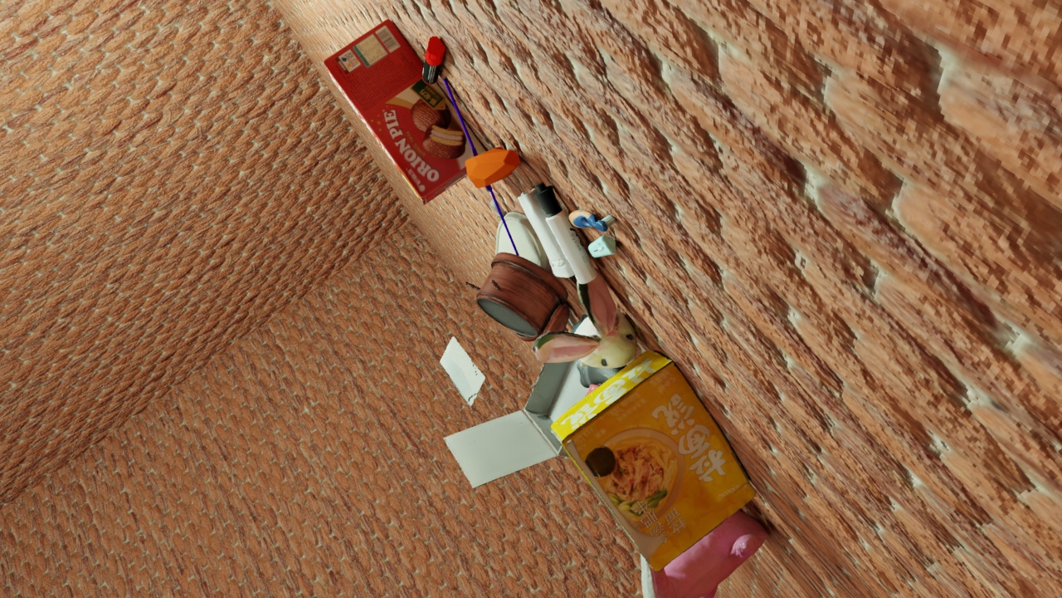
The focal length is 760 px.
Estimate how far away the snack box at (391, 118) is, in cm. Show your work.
Edge pixels: (355, 39), (456, 181)
True size: about 24.5 cm
Size in pixels = sqrt((456 - 355)^2 + (181 - 39)^2) = 174 px
Distance from the camera = focal length * true size / size in pixels = 760 * 24.5 / 174 = 107.0 cm
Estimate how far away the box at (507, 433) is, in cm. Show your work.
Edge pixels: (465, 476), (587, 389)
True size: about 26.8 cm
Size in pixels = sqrt((587 - 465)^2 + (476 - 389)^2) = 150 px
Distance from the camera = focal length * true size / size in pixels = 760 * 26.8 / 150 = 135.8 cm
